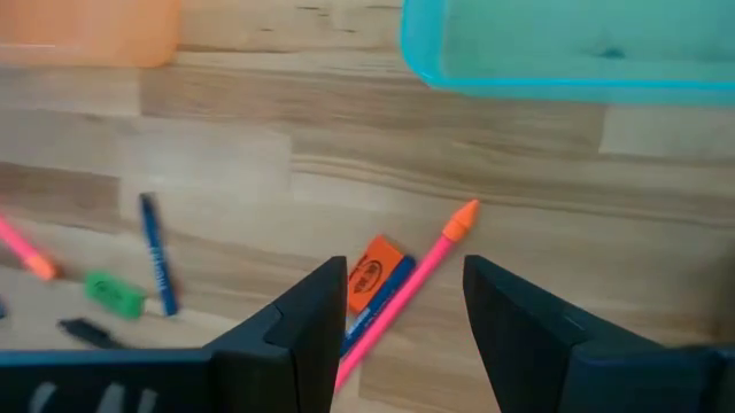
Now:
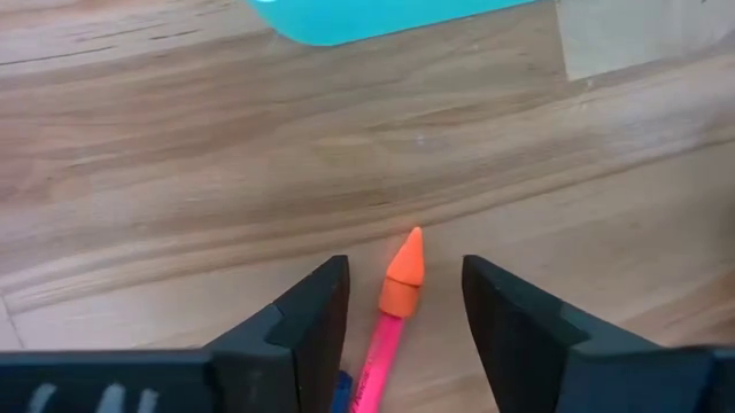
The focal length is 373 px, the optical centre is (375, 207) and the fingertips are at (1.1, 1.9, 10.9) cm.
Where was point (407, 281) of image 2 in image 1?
[462, 224]
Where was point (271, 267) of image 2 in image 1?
[401, 193]
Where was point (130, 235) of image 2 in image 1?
[352, 155]
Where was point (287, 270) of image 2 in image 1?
[408, 197]
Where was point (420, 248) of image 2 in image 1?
[474, 211]
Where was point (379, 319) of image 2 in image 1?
[440, 238]
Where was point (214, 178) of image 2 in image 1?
[393, 142]
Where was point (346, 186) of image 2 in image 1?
[449, 167]
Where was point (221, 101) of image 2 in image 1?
[407, 107]
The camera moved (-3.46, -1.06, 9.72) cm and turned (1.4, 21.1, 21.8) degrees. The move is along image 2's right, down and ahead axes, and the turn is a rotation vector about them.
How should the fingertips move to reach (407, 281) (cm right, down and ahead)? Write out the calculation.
Match in image 1: (462, 224)
Lens distortion: small
With the camera's turn undone = (462, 224) rotated by (-1.4, -21.1, -21.8) degrees = (328, 225)
Disparity in x = 328 - 407 = -79 px
Pixels from centre = 328 - 375 = -47 px
Depth = (focal length × move right - pixels from centre × move ahead) / disparity = (373 × (-3.46) - (-47) × 9.72) / (-79) = (-1290.58 - (-456.84)) / (-79) = -833.74 / (-79) = 10.6 cm
Right of the camera = (x - centre x) × depth / focal length = (407 - 375) × 10.6 / 373 = 0.9 cm
Down from the camera = (y - centre y) × depth / focal length = (281 - 207) × 10.6 / 373 = 2.1 cm
From the fingertips = (right, down, depth) - fingertips = (0.9, 2.1, 10.6) - (1.1, 1.9, 10.9) = (-0.2, 0.2, -0.3) cm
Between the fingers? yes
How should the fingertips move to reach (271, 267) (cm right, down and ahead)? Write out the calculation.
Match in image 1: (401, 193)
Lens distortion: small
With the camera's turn undone = (401, 193) rotated by (-1.4, -21.1, -21.8) degrees = (258, 219)
Disparity in y = 219 - 267 = -48 px
Pixels from centre = 219 - 207 = 12 px
Depth = (focal length × move down - pixels from centre × move ahead) / disparity = (373 × (-1.06) - 12 × 9.72) / (-48) = (-395.38 - 116.64) / (-48) = -512.02 / (-48) = 10.7 cm
Right of the camera = (x - centre x) × depth / focal length = (271 - 375) × 10.7 / 373 = -3.0 cm
Down from the camera = (y - centre y) × depth / focal length = (267 - 207) × 10.7 / 373 = 1.7 cm
From the fingertips = (right, down, depth) - fingertips = (-3.0, 1.7, 10.7) - (1.1, 1.9, 10.9) = (-4.1, -0.2, -0.2) cm
Between the fingers? maybe
